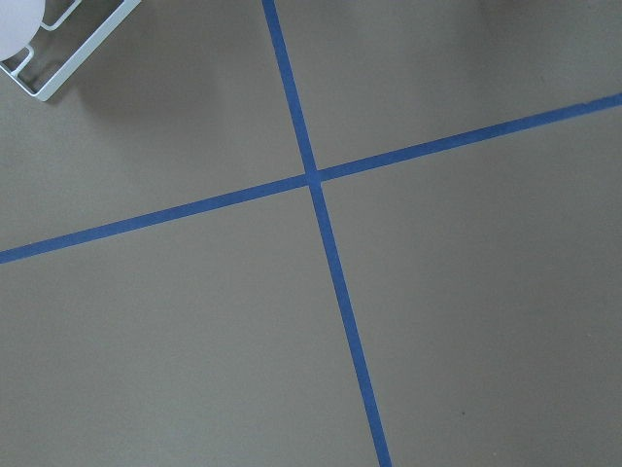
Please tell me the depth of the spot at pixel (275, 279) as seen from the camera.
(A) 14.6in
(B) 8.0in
A

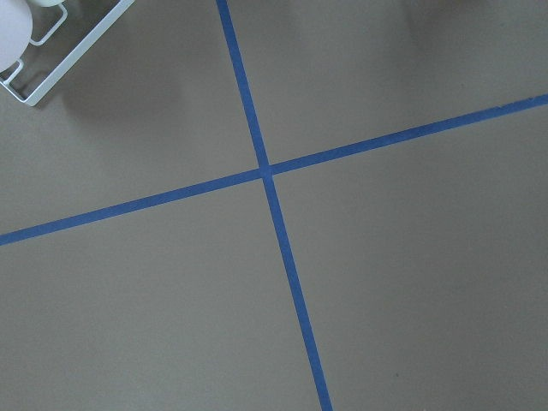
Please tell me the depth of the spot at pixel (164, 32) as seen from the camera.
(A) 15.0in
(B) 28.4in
A

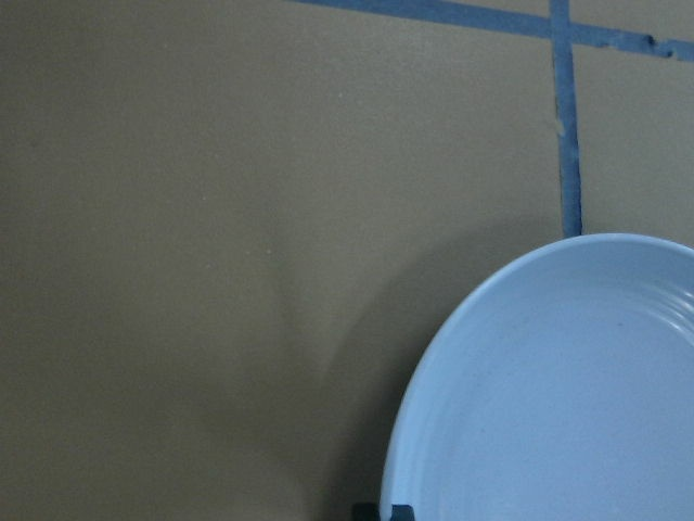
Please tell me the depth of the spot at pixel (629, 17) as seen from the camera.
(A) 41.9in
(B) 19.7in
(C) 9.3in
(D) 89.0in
C

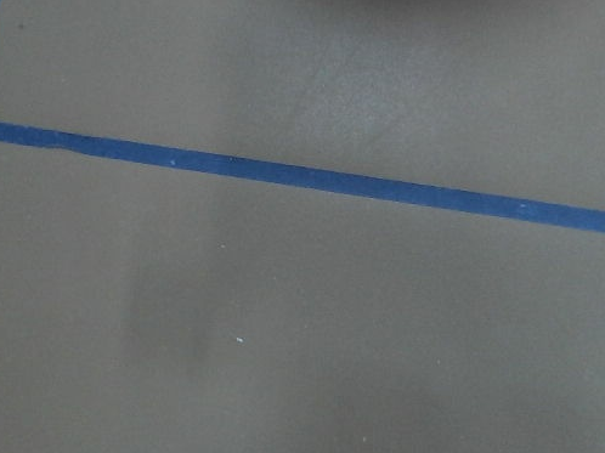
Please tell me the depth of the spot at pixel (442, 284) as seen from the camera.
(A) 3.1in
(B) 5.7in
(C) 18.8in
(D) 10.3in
D

